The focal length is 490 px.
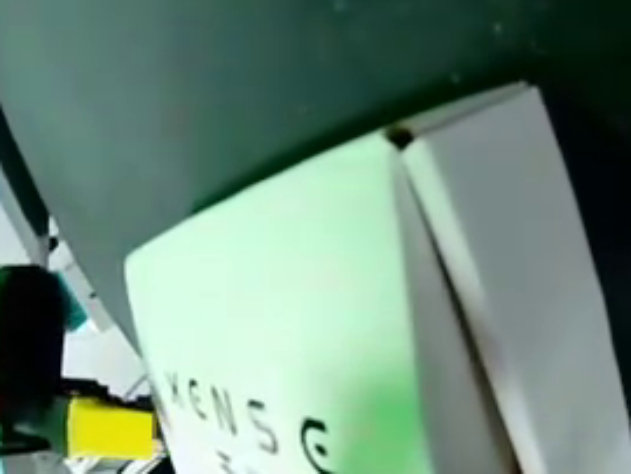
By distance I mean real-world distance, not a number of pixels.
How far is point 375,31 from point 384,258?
0.06 m

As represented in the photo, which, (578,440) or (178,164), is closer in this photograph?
(578,440)

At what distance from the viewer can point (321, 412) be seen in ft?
0.33

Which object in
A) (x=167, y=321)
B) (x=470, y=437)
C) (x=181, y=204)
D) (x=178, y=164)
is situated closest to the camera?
(x=470, y=437)

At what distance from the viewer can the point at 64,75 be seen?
1.011 feet

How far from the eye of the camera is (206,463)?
0.608ft

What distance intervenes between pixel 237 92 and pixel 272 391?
10.0cm

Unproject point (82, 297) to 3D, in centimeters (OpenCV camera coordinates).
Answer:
(-134.8, 28.4, 258.3)

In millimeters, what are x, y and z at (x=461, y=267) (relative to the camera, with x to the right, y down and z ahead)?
(23, 5, 75)

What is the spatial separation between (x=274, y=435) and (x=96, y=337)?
10.357 feet

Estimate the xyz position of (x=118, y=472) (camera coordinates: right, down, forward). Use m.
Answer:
(-0.772, 0.817, 1.563)

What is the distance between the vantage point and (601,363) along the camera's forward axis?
94 mm

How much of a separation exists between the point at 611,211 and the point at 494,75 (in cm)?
3.7

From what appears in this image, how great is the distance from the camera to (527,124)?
8.3cm

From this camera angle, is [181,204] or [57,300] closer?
[181,204]

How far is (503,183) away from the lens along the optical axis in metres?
0.08

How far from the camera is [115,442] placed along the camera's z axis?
0.20m

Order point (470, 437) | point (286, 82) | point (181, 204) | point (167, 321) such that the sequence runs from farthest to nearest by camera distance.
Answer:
point (181, 204)
point (167, 321)
point (286, 82)
point (470, 437)

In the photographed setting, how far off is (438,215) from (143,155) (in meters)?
0.22

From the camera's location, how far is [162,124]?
0.22m

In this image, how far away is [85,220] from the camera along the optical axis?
47.5 cm

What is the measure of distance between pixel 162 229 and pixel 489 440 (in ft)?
0.83

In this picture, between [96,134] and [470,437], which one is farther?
[96,134]
